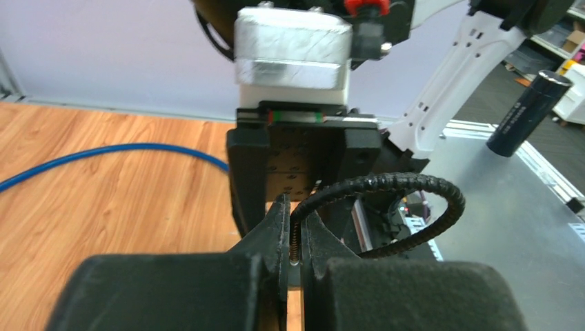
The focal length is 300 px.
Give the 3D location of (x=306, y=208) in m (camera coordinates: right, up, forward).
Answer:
(0.003, -0.015, 0.112)

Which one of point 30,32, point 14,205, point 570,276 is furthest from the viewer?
point 30,32

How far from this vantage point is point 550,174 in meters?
0.75

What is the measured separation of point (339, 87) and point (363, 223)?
432 millimetres

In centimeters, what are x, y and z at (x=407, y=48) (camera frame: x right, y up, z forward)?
(25.4, 27.7, 68.5)

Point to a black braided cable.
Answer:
[406,182]

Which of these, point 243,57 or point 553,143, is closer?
point 243,57

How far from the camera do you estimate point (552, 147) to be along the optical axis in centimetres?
272.0

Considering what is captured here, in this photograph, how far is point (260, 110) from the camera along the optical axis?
0.16 meters

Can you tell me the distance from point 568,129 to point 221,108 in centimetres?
379.4

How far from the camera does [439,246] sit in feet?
1.69

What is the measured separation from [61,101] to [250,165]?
0.76 m

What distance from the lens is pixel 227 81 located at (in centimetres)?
70.0

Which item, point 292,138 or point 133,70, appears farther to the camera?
point 133,70

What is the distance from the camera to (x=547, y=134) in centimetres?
288.0

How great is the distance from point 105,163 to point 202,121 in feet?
0.70

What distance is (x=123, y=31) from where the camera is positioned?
1.977 ft

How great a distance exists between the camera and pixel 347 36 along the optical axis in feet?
0.34
